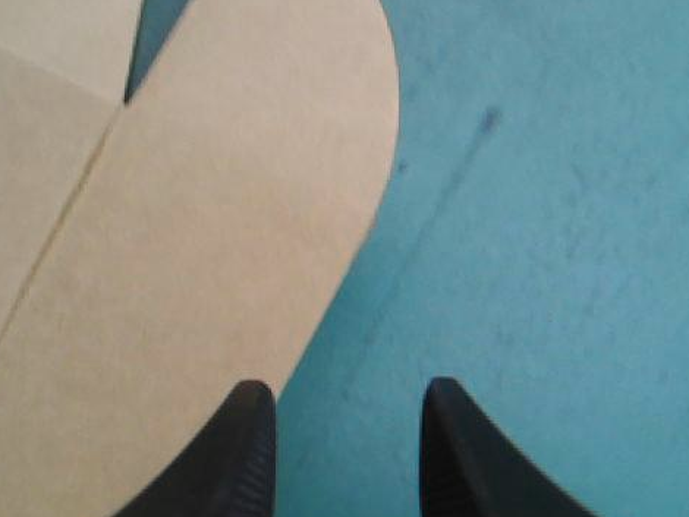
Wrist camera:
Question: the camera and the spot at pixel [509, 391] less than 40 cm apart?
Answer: yes

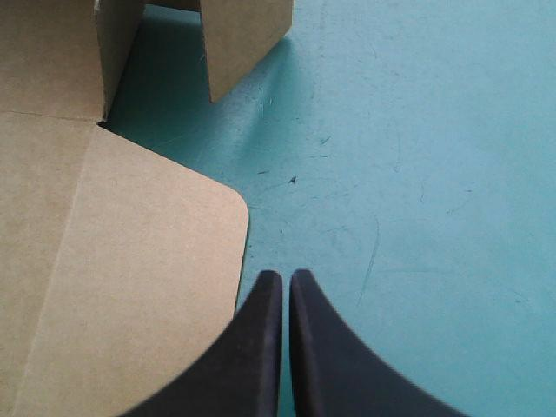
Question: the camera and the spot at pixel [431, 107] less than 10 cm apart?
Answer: no

